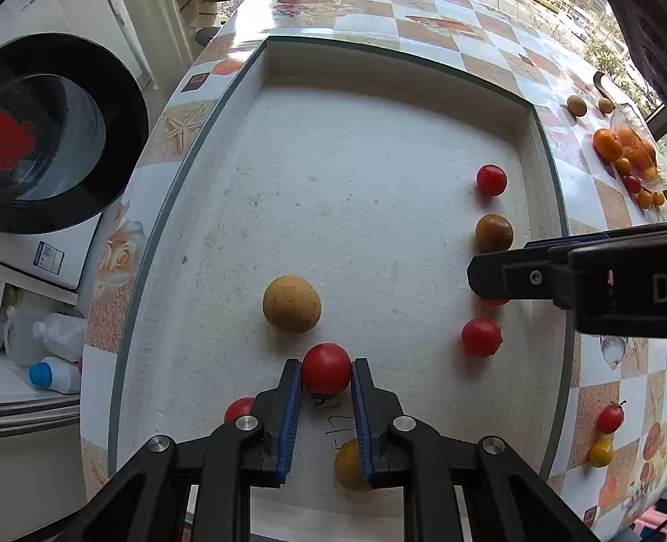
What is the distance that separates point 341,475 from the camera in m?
0.099

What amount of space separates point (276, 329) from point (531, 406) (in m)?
0.147

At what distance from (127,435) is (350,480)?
0.107 metres

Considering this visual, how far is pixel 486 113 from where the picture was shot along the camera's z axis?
7.28 inches

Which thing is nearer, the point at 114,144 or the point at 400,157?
the point at 400,157

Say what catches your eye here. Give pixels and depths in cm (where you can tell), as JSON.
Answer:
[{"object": "clear bag", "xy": [633, 147]}, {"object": "red cherry tomato", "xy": [326, 368], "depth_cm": 11.1}, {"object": "washing machine", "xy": [37, 135]}, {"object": "tan round fruit", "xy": [291, 303], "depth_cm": 11.7}, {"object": "white foam tray", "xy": [372, 126], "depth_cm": 17.6}]

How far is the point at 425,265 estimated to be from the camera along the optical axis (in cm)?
14.8

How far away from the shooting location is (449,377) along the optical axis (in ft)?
0.432

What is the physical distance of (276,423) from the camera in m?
0.078

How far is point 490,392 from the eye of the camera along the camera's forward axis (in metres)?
0.131

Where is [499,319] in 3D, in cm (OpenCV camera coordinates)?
(9.3, 2.5, 14.2)

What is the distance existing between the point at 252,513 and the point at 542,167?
26.7 cm

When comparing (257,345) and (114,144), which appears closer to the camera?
(257,345)

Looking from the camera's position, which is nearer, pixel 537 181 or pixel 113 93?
pixel 537 181

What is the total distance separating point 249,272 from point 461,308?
112 millimetres

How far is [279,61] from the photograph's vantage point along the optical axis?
0.593 feet

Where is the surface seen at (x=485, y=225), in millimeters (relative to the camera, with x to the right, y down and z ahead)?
(82, -26, 141)

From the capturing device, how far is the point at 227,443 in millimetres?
65
